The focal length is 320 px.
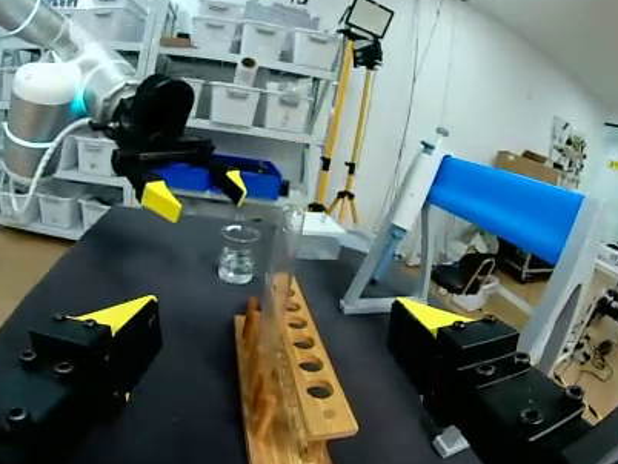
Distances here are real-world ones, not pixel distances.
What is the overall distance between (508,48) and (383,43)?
1675 millimetres

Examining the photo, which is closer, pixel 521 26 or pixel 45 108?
pixel 45 108

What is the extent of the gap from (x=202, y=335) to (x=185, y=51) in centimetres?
173.8

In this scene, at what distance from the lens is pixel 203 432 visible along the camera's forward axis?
24.7 centimetres

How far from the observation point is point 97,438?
0.645 feet

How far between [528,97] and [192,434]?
4141 millimetres

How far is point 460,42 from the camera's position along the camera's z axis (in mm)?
2484

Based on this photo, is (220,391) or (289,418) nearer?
(289,418)

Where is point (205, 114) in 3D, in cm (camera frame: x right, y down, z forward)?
(-63.6, -71.8, 183.1)

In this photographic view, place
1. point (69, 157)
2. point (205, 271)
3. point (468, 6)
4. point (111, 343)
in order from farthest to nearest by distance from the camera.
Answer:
point (468, 6) > point (69, 157) > point (205, 271) > point (111, 343)

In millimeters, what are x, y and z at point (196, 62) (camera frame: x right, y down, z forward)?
(-772, -1165, 1923)

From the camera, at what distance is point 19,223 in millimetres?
1587

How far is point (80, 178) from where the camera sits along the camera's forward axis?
5.387 ft

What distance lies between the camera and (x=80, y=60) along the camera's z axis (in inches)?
13.57

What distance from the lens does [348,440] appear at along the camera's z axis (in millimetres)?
271

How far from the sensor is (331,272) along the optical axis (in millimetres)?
638

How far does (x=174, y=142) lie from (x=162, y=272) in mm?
249
